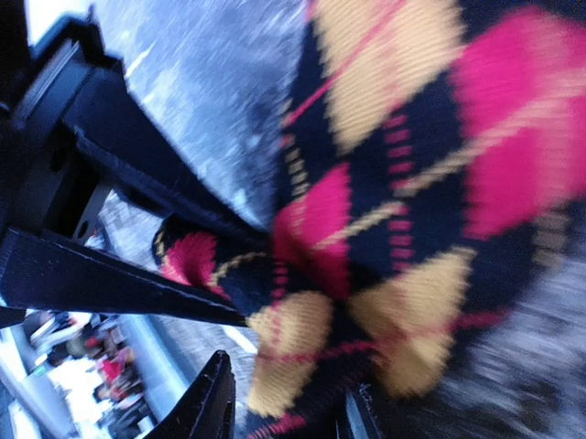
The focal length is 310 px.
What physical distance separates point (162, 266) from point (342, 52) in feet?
0.270

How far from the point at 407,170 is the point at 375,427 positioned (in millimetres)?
62

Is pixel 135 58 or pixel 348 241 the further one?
pixel 135 58

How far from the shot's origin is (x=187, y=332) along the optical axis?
22.5cm

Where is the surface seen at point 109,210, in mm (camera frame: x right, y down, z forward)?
(-247, -12, 397)

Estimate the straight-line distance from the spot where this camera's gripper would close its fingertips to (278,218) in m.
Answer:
0.053

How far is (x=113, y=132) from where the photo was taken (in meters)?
0.070

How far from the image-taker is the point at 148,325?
352mm

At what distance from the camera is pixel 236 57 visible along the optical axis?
0.106 meters

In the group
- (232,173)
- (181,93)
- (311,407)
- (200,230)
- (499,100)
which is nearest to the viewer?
(499,100)

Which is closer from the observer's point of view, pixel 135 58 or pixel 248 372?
pixel 248 372

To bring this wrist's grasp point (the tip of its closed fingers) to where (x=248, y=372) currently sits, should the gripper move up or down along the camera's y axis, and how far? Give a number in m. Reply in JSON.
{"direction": "down", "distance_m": 0.032}

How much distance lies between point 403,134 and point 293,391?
6.6 cm

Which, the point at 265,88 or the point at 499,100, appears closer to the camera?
the point at 499,100

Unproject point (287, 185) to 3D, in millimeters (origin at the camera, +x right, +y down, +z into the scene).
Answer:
(1, -10, 95)

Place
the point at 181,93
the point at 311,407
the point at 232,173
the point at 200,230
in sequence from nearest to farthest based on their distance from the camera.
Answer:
the point at 311,407
the point at 200,230
the point at 232,173
the point at 181,93

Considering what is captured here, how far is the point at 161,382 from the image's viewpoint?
0.420 metres

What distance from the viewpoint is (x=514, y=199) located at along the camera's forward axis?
0.162 ft

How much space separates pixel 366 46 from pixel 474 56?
0.025m

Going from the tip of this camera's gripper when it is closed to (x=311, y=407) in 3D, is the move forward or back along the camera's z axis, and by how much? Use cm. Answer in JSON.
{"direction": "back", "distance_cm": 2.6}

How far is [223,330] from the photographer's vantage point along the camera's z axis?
6.58 inches

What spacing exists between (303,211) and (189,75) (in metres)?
0.099

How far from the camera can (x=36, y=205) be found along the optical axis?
0.066 metres

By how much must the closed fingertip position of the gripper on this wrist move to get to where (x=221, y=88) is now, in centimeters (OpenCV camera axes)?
(-2.6, -10.5, 2.5)

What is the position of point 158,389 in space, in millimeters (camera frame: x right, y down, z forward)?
(-227, 307, 478)

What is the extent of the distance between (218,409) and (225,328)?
0.294ft

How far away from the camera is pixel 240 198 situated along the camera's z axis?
12.4 cm
